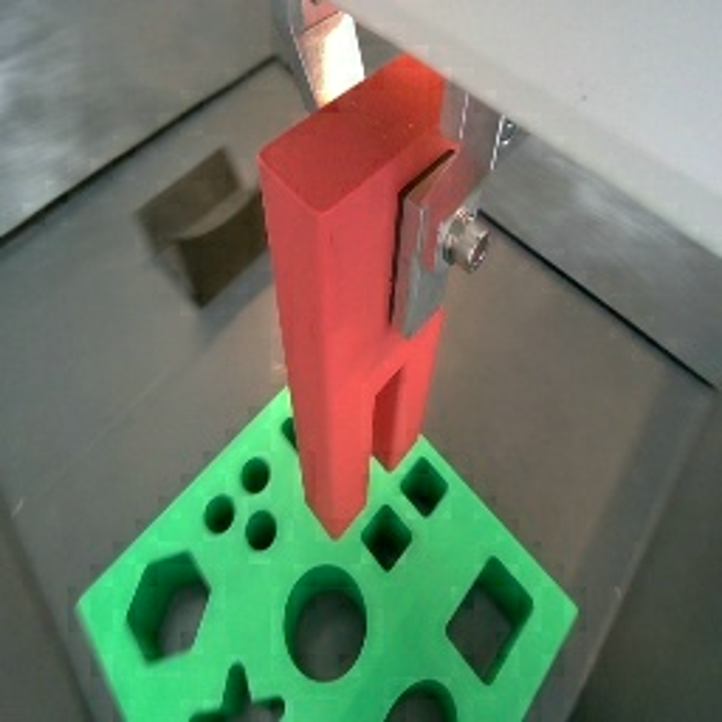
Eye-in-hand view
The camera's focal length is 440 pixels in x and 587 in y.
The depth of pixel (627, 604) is 31.7 cm.
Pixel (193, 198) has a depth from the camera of 49.4 cm.
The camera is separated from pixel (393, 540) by 33.2 cm.
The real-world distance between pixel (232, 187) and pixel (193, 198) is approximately 4.8 cm.
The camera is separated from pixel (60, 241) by 49.9 cm.
